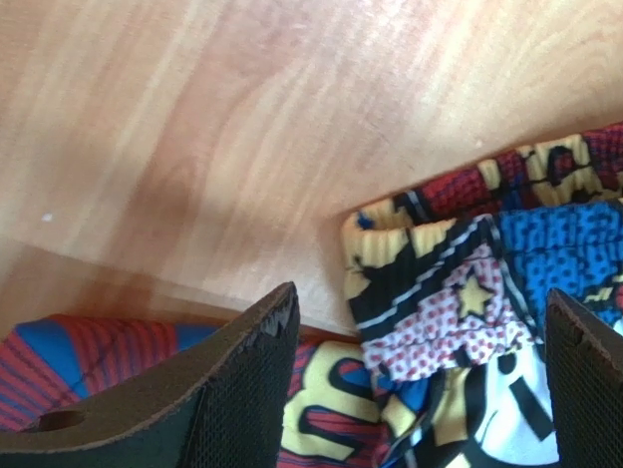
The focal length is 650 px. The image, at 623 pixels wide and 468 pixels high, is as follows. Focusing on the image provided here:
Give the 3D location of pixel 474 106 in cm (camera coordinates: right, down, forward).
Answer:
(4.4, -3.5, 17.1)

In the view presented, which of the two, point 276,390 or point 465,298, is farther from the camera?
point 465,298

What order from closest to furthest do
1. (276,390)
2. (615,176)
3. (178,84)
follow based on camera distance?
(276,390)
(178,84)
(615,176)

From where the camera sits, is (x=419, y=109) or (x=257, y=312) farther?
(x=419, y=109)

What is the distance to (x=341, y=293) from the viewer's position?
177 mm

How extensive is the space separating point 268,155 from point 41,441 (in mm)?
101

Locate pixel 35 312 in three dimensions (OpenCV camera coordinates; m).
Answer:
(-0.060, 0.017, 0.156)

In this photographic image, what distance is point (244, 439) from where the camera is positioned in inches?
4.13

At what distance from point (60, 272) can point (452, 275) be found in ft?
0.29

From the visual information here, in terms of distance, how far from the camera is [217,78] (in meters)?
0.15

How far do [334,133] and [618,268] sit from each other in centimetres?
7.9

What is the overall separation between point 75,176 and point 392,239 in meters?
0.07

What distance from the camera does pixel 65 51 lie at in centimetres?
14.0

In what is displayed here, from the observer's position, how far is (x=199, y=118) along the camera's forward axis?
0.15 metres

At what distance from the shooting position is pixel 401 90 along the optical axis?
163 millimetres

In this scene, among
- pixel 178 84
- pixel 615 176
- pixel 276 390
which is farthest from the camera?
pixel 615 176

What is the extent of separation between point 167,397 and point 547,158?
127mm

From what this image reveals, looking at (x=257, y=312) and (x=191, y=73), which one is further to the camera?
(x=191, y=73)

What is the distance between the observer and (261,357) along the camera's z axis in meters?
0.12

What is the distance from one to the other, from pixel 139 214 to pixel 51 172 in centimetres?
2.0

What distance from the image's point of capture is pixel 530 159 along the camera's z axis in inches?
6.82

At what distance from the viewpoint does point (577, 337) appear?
10.7 centimetres

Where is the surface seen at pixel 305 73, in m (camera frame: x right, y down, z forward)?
(-0.001, -0.038, 0.155)
